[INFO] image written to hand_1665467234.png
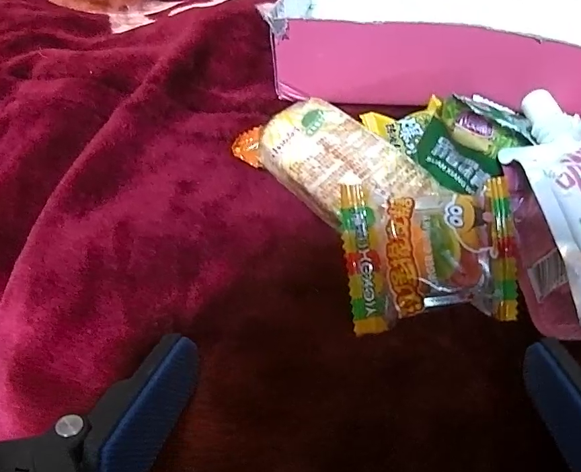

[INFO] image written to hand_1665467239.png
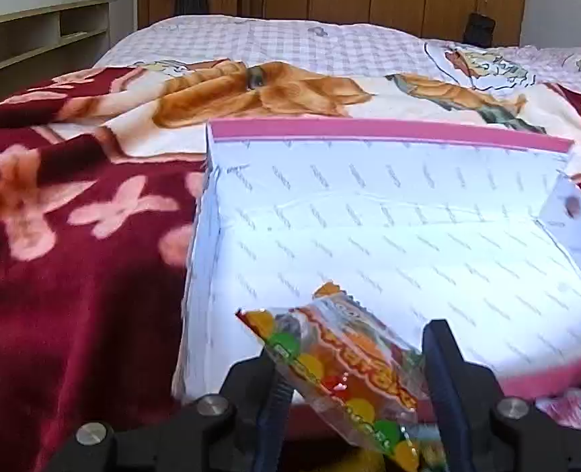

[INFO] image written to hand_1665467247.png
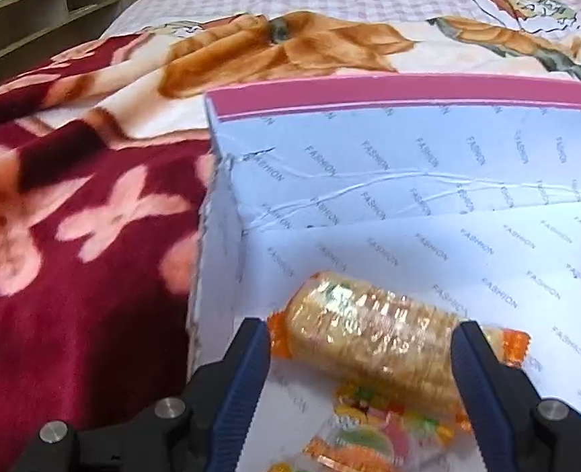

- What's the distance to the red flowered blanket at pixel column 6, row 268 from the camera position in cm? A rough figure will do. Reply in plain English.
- Seen from the camera, the red flowered blanket at pixel column 6, row 268 lies at a depth of 24cm.
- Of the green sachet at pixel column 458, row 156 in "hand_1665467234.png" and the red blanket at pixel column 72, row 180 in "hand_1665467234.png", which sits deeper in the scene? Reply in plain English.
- Between the green sachet at pixel column 458, row 156 in "hand_1665467234.png" and the red blanket at pixel column 72, row 180 in "hand_1665467234.png", the one lying at greater depth is the red blanket.
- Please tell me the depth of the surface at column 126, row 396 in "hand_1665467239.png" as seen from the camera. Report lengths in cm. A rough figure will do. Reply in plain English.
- In camera coordinates, the surface at column 126, row 396 in "hand_1665467239.png" has a depth of 20cm.
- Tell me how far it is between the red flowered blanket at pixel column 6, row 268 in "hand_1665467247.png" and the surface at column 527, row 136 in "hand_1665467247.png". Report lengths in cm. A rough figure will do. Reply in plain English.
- As the crow flies, the red flowered blanket at pixel column 6, row 268 in "hand_1665467247.png" to the surface at column 527, row 136 in "hand_1665467247.png" is 33cm.
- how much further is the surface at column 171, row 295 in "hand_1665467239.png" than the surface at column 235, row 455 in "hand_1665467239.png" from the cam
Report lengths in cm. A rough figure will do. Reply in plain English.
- The surface at column 171, row 295 in "hand_1665467239.png" is more remote from the camera than the surface at column 235, row 455 in "hand_1665467239.png" by 18cm.
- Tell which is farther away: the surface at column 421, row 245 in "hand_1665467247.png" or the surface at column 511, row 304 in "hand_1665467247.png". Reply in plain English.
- As for the surface at column 421, row 245 in "hand_1665467247.png" and the surface at column 511, row 304 in "hand_1665467247.png", the farther away is the surface at column 421, row 245 in "hand_1665467247.png".
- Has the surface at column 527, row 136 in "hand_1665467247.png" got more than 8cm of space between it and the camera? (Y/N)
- Y.
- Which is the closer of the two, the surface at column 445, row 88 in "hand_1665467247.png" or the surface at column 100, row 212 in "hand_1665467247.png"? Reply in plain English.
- Of the surface at column 445, row 88 in "hand_1665467247.png" and the surface at column 100, row 212 in "hand_1665467247.png", nearest the camera position is the surface at column 445, row 88 in "hand_1665467247.png".
